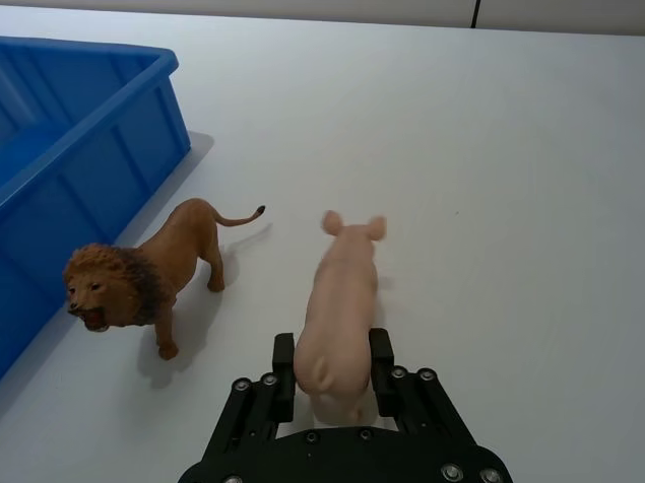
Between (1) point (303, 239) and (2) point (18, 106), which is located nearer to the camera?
(1) point (303, 239)

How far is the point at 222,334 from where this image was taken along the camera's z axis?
0.206 metres

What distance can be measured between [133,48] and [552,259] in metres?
0.306

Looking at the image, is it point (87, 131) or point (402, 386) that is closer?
point (402, 386)

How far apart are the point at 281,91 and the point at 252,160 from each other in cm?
10.4

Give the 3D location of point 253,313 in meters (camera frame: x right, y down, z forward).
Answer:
(-0.037, 0.038, 0.214)

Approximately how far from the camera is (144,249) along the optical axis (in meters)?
0.177

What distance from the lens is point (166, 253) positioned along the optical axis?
180 mm

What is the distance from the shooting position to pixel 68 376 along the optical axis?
0.194m

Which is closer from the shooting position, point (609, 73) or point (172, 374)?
point (172, 374)

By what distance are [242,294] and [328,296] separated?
0.254 ft

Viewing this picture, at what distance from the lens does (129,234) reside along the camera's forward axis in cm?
25.7

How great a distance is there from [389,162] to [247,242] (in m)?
0.120

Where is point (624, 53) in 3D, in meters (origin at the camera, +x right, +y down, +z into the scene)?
(0.283, -0.177, 0.375)

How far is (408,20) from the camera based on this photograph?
1.507 feet

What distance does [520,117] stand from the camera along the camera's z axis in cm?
31.8

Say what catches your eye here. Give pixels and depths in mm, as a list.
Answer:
- lion (149, 273): 163 mm
- counter (525, 151): 290 mm
- pig (342, 273): 172 mm
- box (94, 151): 221 mm

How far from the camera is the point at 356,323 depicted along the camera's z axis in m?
0.161
